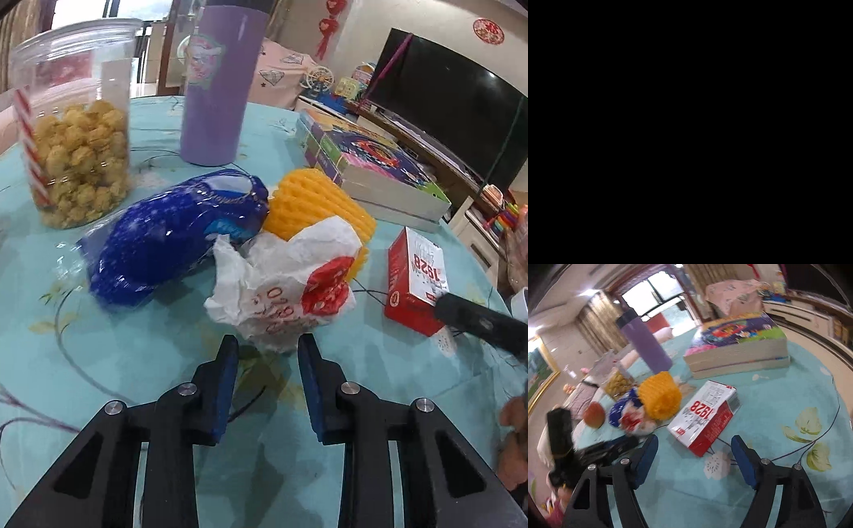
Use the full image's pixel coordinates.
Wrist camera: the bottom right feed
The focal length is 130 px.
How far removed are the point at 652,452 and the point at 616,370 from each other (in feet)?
0.910

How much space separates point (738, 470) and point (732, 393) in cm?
7.9

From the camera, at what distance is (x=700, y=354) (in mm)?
194

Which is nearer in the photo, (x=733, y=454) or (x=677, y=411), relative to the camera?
(x=733, y=454)

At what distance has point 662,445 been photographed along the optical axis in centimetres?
16.7

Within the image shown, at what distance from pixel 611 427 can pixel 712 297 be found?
7.932 feet

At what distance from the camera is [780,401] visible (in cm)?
12.2

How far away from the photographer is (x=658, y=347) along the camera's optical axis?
283mm

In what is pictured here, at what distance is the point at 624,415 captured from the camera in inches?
6.56

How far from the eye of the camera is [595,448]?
0.395 ft

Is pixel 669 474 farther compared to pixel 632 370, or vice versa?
pixel 632 370

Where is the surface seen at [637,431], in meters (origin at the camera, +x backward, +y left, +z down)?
(-0.164, 0.080, 0.039)

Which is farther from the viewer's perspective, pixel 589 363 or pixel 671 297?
pixel 671 297

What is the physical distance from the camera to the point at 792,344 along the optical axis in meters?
0.166

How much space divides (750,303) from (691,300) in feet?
4.347

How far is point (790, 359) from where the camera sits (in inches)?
5.85

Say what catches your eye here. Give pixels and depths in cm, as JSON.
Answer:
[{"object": "red-and-white carton", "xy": [706, 416], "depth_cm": 12.4}]

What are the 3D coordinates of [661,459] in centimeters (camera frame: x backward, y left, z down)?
(-15.1, 4.2, 7.4)
